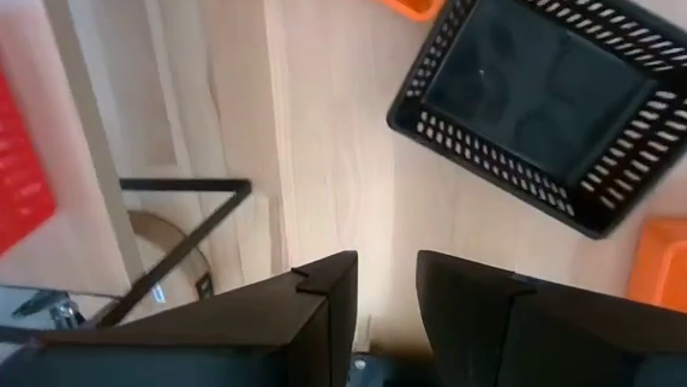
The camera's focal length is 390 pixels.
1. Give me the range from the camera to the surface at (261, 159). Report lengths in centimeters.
31 centimeters
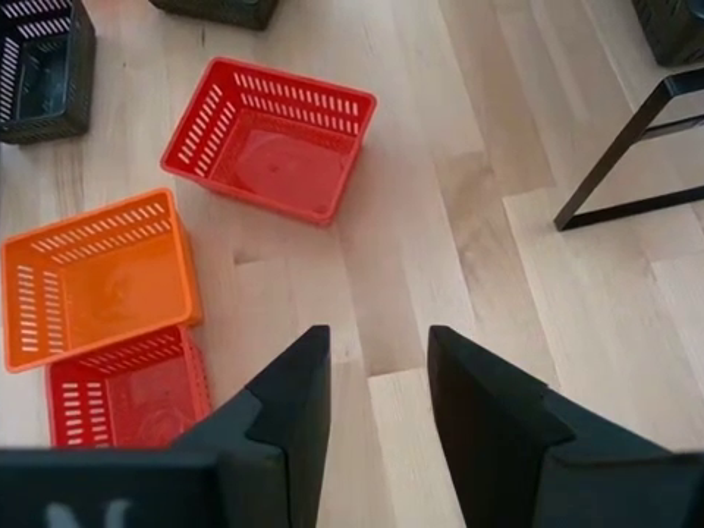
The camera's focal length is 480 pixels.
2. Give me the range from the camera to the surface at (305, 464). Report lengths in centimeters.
7 centimeters
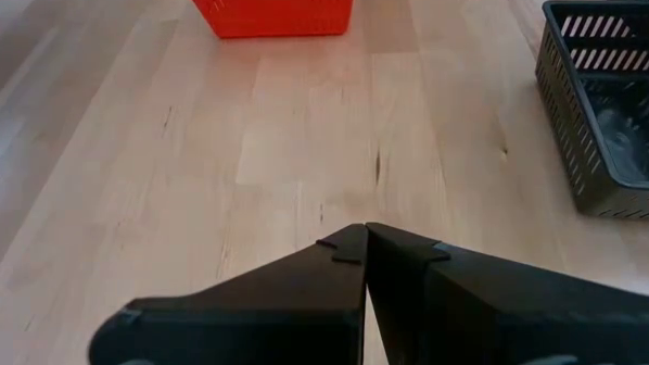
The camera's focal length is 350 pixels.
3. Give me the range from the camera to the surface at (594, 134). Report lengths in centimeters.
19 centimeters
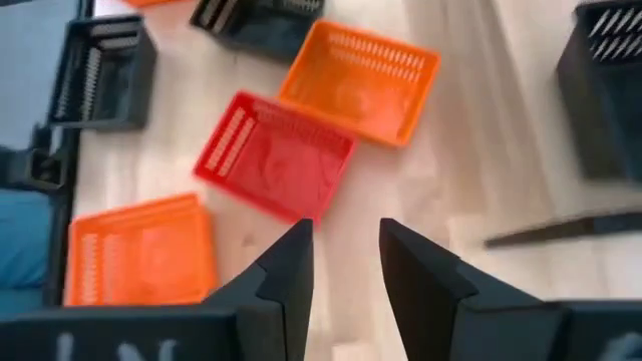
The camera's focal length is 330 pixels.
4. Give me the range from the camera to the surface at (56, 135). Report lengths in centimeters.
44 centimeters
